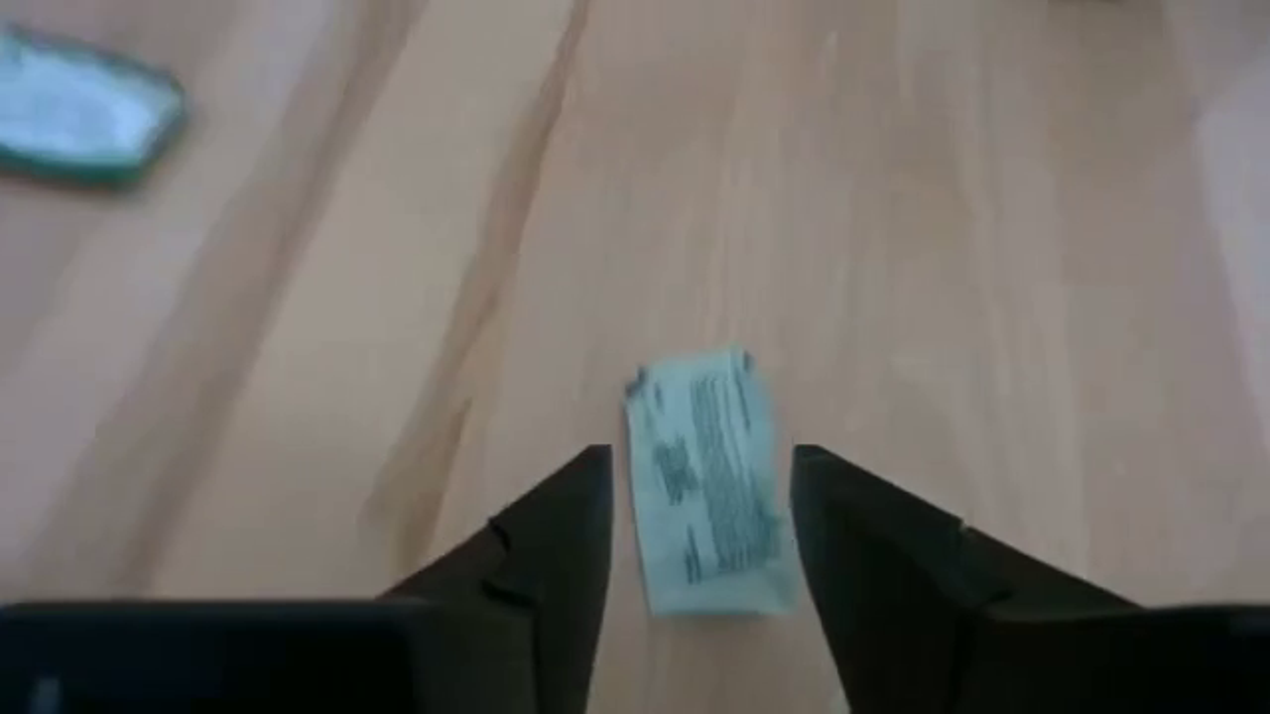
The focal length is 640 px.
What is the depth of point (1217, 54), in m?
0.213
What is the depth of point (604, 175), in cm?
16.8
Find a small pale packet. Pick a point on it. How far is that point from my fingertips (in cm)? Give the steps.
Where the fingertips would meet: at (699, 472), depth ≈ 10.9 cm
Small pale packet: at (713, 486), depth ≈ 13.8 cm
Ahead = object depth − fingertip depth = 13.8 − 10.9 = 2.9 cm
Right of the fingertips ≈ 0.6 cm
Down from the fingertips ≈ 0.8 cm
Total distance = √(ahead² + right² + down²) = √(2.9² + 0.6² + 0.8²) = 3.1 cm
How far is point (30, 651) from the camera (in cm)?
3.5
